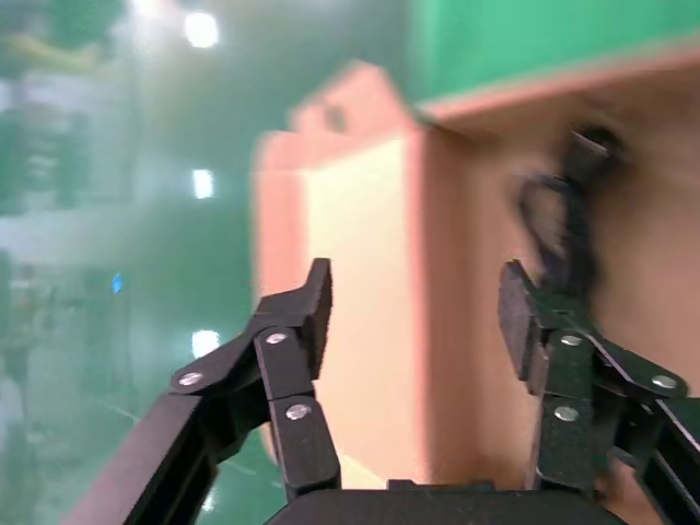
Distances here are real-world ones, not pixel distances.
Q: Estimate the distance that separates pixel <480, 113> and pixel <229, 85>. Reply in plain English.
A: The distance is about 305 mm.
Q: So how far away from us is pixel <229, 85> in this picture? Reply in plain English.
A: 487 mm.
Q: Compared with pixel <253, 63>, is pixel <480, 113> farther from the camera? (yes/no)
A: No.
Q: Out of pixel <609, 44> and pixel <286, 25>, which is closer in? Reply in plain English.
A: Closer: pixel <609, 44>
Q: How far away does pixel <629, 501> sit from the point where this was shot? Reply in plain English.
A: 242 mm or so.
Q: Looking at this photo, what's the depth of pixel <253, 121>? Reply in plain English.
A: Roughly 464 mm.
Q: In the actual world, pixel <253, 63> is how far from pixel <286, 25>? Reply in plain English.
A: Somewhere around 52 mm.
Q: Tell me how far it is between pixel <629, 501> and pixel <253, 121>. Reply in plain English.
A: It comes to 421 mm.
